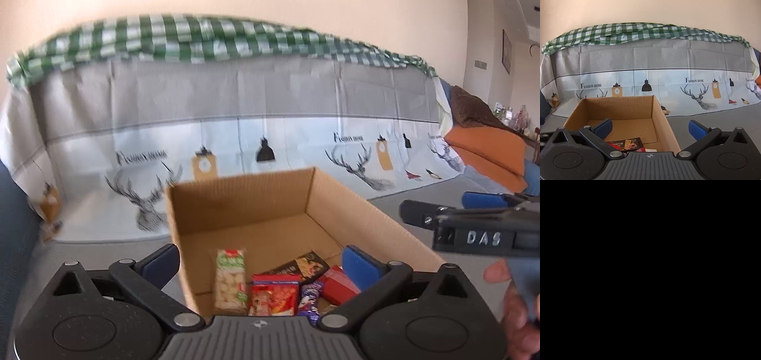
Farther one, the dark pack seen at (628, 145) or point (721, 26)? Answer in a sentence. Answer: The farther one is point (721, 26).
How far is the box seen at (661, 117) from me, looking through this camera in meters? Tell me briefly. Answer: Maybe 0.332 meters.
What's the as-the-crow-flies distance from the dark pack seen at (628, 145) to the box seen at (661, 117) in meters? Tell me briefly. Answer: ~0.127 meters
